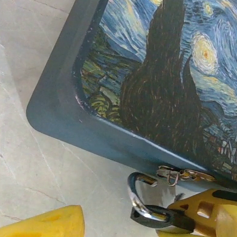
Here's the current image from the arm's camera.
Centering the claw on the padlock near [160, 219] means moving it 0.007 metres right and 0.035 metres down.
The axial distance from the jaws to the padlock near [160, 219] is 0.033 metres.
